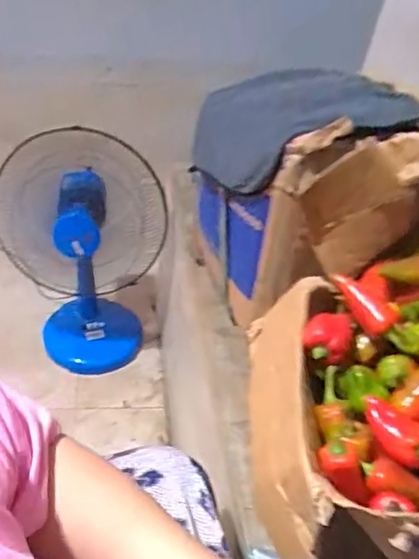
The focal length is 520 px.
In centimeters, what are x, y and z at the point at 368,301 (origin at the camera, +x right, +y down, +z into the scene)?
(16.7, 2.8, 60.3)

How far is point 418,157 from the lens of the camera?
0.62 m

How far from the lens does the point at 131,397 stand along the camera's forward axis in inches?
54.95

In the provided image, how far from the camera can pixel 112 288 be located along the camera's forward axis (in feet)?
4.70

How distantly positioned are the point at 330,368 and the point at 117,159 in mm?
878

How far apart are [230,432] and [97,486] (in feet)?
1.55

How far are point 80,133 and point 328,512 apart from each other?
3.369 ft

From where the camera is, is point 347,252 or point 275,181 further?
point 275,181

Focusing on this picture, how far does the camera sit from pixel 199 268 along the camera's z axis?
3.555 ft

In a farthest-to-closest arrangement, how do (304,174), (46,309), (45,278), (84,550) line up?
1. (46,309)
2. (45,278)
3. (304,174)
4. (84,550)

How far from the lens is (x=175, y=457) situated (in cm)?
59.5

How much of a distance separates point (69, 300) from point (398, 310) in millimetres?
1221

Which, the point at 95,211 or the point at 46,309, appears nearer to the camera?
the point at 95,211

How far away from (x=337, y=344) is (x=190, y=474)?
0.22 metres

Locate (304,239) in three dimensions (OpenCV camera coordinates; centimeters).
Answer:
(12.3, -4.8, 75.3)

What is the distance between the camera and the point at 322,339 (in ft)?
1.85

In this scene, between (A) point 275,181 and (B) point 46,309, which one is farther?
(B) point 46,309

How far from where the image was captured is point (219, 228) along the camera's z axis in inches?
36.53

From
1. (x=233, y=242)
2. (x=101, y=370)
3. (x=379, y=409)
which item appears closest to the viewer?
(x=379, y=409)

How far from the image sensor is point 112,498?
327mm

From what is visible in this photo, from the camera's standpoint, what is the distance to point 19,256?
1.33 metres

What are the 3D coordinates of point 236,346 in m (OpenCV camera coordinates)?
(0.044, 0.118, 0.911)

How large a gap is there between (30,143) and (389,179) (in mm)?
904
